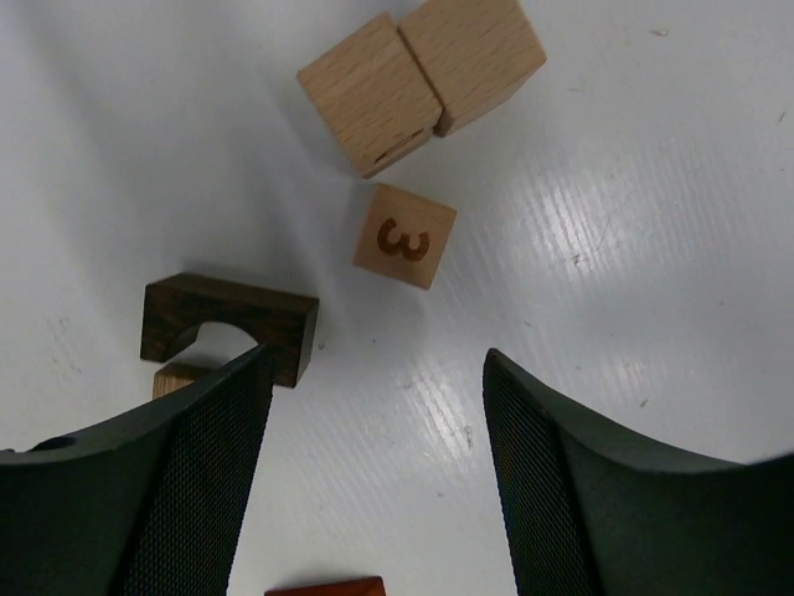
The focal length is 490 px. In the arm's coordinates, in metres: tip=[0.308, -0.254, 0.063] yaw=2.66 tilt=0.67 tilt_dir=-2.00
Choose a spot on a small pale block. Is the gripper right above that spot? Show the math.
Small pale block: at (406, 230)
Spot straight below the gripper: (387, 314)
Error right in the image ≈ 0.008 m
Error up in the image ≈ 0.037 m
Image right, in the arm's axes = (cos(yaw), sin(yaw)) = (cos(2.66), sin(2.66)) = (-0.886, 0.463)
Image up, in the arm's axes = (-sin(yaw), cos(yaw)) = (-0.463, -0.886)
Move = error right · image right + error up · image up = 0.008 · (-0.886, 0.463) + 0.037 · (-0.463, -0.886) = (-0.024, -0.029) m
New position = tip + move = (0.308, -0.254) + (-0.024, -0.029) = (0.284, -0.283) m
Distance to move = √((-0.024)² + (-0.029)²) = 0.038 m
Lined up (within 0.02 m)? 0.038 ≥ 0.02, so no
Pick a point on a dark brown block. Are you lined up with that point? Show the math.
Dark brown block: at (186, 301)
Spot straight below the gripper: (387, 314)
Error right in the image ≈ -0.071 m
Error up in the image ≈ 0.010 m
Image right, in the arm's axes = (cos(yaw), sin(yaw)) = (cos(2.66), sin(2.66)) = (-0.886, 0.463)
Image up, in the arm's axes = (-sin(yaw), cos(yaw)) = (-0.463, -0.886)
Move = error right · image right + error up · image up = -0.071 · (-0.886, 0.463) + 0.010 · (-0.463, -0.886) = (0.058, -0.042) m
New position = tip + move = (0.308, -0.254) + (0.058, -0.042) = (0.366, -0.296) m
Distance to move = √(0.058² + (-0.042)²) = 0.072 m
Lined up (within 0.02 m)? 0.072 ≥ 0.02, so no
